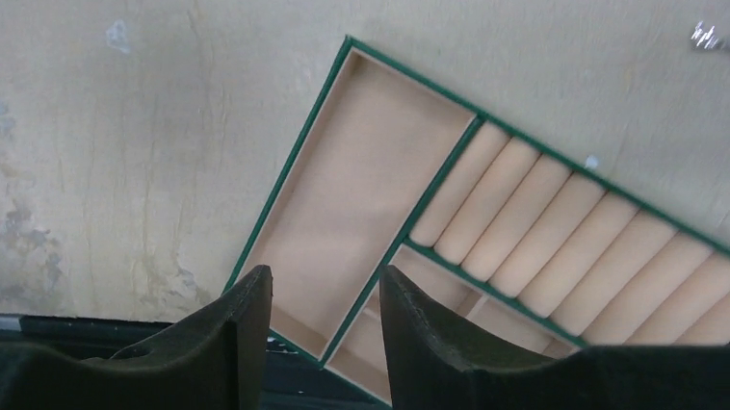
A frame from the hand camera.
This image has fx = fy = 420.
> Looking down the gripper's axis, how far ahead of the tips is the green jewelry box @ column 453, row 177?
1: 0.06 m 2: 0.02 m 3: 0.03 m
1
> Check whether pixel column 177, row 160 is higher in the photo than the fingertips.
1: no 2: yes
2
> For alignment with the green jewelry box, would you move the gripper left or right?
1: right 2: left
1
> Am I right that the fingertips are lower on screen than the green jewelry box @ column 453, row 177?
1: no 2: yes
2
